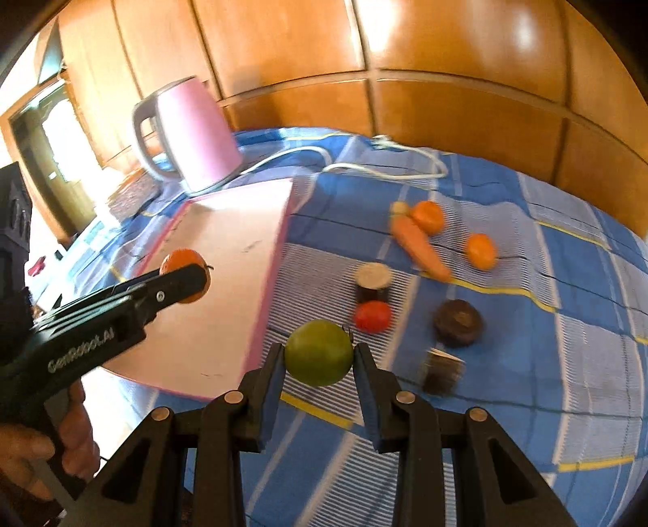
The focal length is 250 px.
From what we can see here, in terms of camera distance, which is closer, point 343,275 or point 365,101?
point 343,275

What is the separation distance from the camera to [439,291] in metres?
0.21

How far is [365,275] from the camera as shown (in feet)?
0.68

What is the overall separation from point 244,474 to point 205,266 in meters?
0.15

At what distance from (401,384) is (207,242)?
290 millimetres

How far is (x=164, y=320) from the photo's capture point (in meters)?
0.24

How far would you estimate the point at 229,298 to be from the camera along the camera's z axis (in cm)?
24.3

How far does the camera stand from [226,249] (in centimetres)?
29.6

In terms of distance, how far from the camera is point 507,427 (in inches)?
4.54

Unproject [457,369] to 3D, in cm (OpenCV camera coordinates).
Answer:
(8.9, 5.5, 13.5)

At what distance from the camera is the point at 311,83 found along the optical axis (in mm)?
394

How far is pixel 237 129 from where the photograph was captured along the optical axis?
0.55 metres

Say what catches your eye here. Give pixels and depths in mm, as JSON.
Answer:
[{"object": "dark round fruit", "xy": [457, 322], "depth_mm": 167}, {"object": "orange", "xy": [183, 259], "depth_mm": 151}, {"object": "red tomato", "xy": [373, 316], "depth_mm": 187}, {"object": "green round fruit", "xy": [318, 352], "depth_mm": 107}, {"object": "carrot", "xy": [419, 247], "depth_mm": 227}, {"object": "board", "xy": [230, 292], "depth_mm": 249}]

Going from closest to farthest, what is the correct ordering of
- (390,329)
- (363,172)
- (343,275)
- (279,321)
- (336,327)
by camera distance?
(336,327) < (390,329) < (279,321) < (343,275) < (363,172)

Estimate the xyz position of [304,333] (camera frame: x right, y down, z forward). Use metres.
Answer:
(-0.006, 0.023, 0.113)

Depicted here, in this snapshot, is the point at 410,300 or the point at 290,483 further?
the point at 410,300

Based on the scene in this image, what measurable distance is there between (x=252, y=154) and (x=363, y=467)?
598mm

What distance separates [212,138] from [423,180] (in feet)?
1.23
